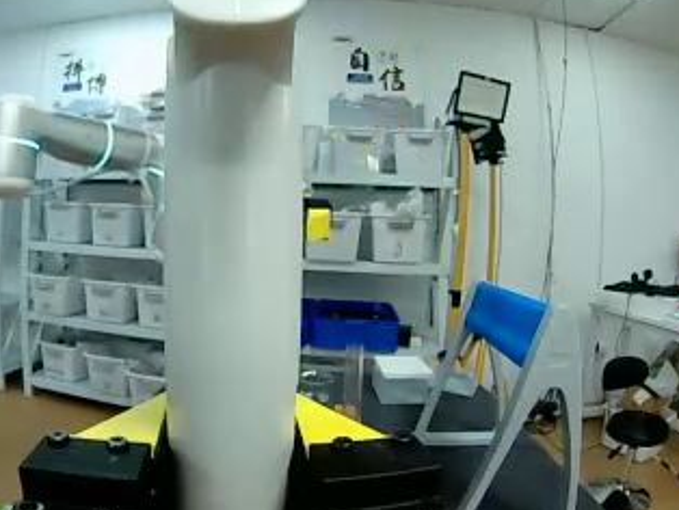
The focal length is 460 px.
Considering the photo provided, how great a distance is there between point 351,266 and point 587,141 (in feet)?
6.477

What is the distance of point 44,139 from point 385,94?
232.3cm

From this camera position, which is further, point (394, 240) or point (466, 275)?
point (466, 275)

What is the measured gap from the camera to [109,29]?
2644 millimetres

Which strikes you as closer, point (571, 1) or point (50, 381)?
point (50, 381)

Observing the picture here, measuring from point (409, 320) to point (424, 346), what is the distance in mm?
495

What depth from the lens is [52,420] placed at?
1982 mm

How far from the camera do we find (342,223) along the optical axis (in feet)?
6.936

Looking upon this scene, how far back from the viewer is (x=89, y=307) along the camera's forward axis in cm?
221.2

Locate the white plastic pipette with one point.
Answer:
(232, 269)

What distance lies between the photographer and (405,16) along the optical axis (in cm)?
269.7

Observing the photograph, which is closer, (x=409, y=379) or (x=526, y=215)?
(x=409, y=379)

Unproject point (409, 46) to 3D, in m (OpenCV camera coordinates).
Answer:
(0.503, -1.312, 2.705)

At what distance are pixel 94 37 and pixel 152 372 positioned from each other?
2.361 m

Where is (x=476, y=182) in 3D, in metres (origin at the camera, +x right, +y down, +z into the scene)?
(0.853, -0.424, 2.688)

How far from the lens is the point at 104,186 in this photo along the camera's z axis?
2607 mm

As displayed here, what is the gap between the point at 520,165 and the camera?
2.737 m

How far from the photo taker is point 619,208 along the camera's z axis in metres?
2.792
